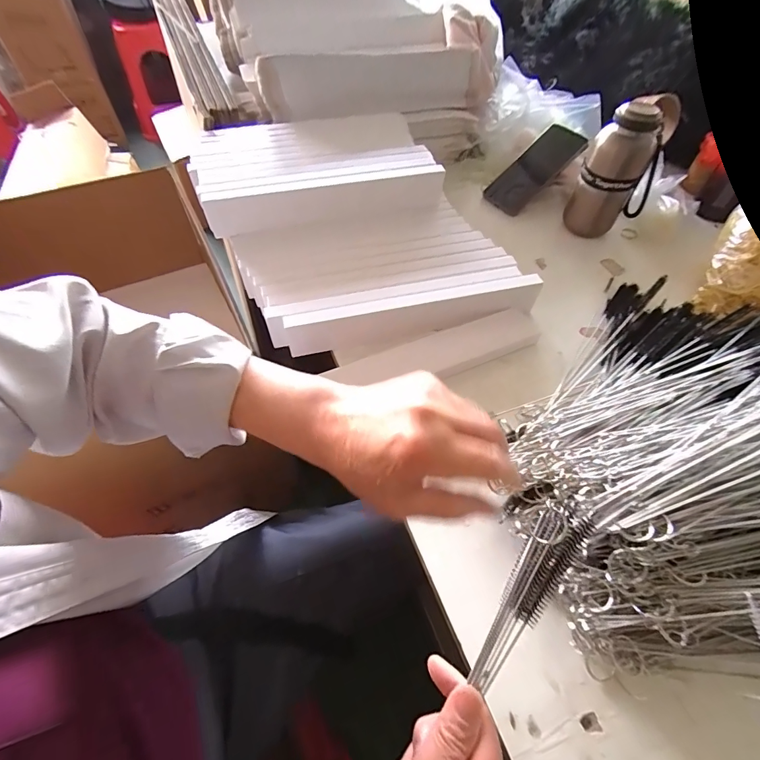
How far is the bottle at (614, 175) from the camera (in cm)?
54.0
